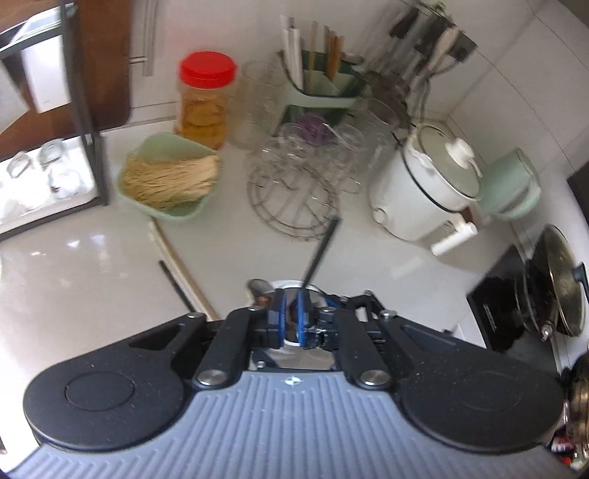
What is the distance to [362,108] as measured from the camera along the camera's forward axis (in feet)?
1.562

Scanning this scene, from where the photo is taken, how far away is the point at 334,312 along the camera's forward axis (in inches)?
4.19

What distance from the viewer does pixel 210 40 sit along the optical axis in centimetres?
36.1

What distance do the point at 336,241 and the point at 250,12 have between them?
0.426 meters

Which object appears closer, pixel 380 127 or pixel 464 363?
pixel 464 363

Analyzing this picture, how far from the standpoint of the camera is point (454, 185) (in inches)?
15.39

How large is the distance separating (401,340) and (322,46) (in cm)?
54.1

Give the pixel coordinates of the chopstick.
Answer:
(320, 254)

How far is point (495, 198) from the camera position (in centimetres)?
62.6

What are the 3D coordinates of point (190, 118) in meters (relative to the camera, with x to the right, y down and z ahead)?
(-0.165, -0.183, 0.395)

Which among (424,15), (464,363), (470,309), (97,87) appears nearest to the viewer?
(464,363)

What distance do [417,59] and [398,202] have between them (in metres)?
0.310

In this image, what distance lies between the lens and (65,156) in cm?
29.7

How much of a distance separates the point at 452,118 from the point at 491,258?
2.012ft

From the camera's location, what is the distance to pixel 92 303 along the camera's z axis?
0.295 metres

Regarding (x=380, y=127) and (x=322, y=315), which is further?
(x=380, y=127)

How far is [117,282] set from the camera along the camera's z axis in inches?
12.71

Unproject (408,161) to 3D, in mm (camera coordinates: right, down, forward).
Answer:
(198, -124, 438)
